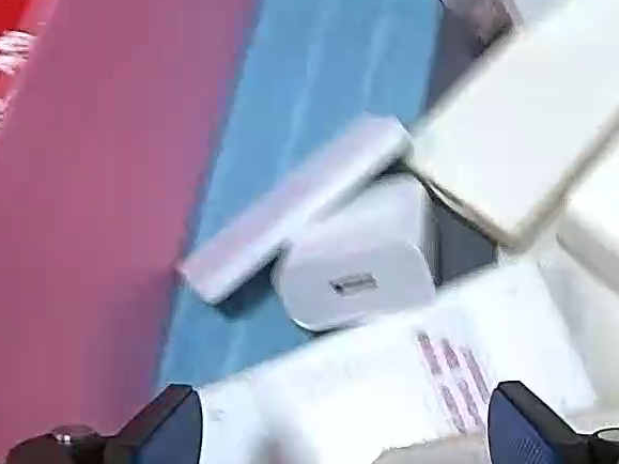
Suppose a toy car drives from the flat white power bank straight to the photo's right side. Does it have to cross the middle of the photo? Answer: no
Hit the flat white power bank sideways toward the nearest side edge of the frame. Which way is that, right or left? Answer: right
